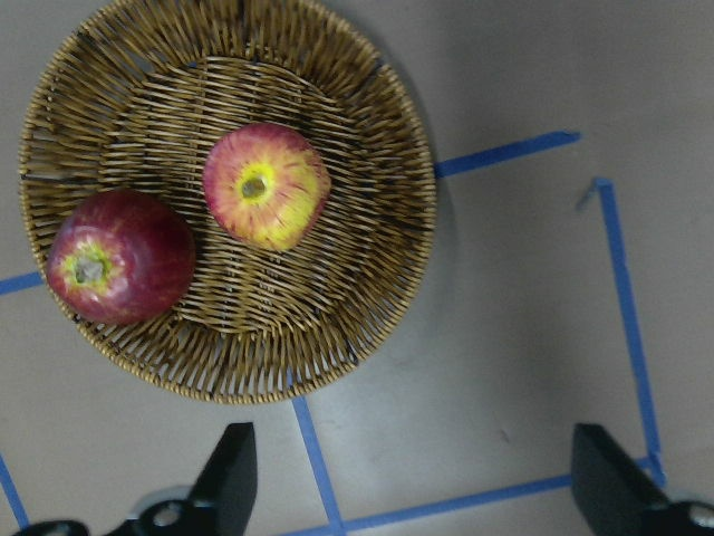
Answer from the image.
How wide do my fingers need to spread to hold the streaky red-orange apple at (x=266, y=179) in cm? Format: JSON
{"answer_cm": 6.9}
What depth does the camera see the streaky red-orange apple at (x=266, y=179) at in cm? Format: JSON
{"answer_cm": 28.3}
